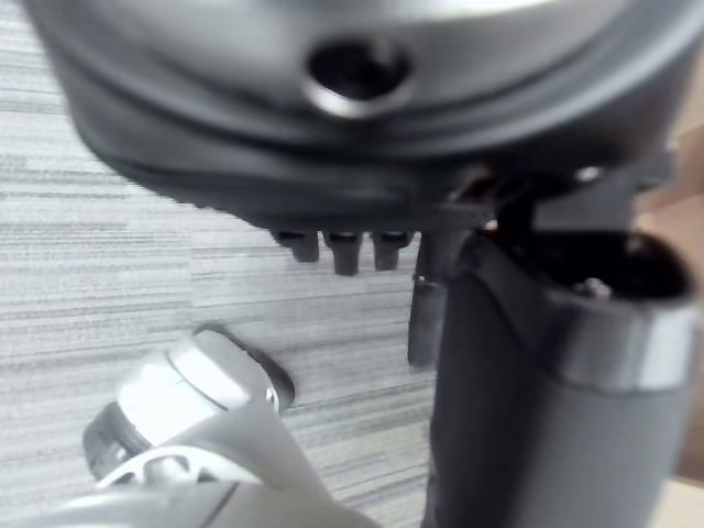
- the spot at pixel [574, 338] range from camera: 3.8cm
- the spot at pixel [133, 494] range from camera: 11.2cm
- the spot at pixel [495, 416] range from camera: 4.9cm
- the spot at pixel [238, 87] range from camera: 4.3cm
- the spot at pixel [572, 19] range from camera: 3.7cm
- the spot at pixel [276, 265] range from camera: 59.0cm
